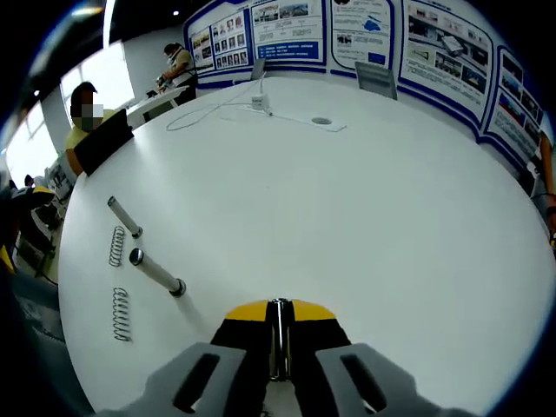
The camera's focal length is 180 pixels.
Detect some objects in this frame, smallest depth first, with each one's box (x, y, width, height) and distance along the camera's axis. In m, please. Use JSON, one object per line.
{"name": "metal rod", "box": [129, 248, 57, 49], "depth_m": 0.120}
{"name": "white power adapter", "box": [252, 72, 18, 40], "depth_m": 0.369}
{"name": "gray chair", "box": [355, 62, 42, 38], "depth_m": 0.884}
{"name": "gray chair", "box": [250, 58, 16, 23], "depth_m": 1.936}

